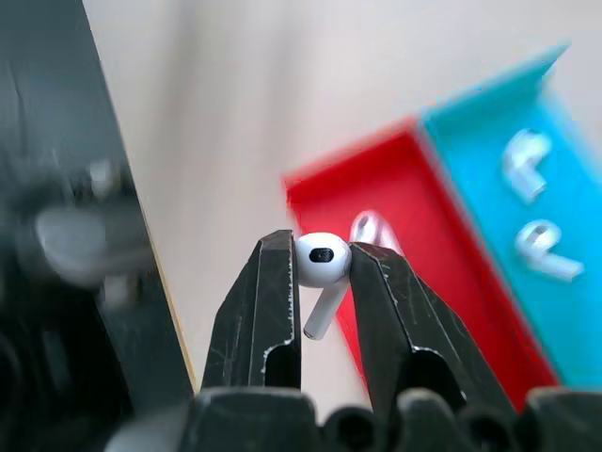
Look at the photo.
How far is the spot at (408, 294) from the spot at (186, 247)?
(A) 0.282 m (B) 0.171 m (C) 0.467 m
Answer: B
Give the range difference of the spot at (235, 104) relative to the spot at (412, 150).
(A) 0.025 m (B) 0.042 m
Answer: B
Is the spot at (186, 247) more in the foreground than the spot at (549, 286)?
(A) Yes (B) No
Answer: B
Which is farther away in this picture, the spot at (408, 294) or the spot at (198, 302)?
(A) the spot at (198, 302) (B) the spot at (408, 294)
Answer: A
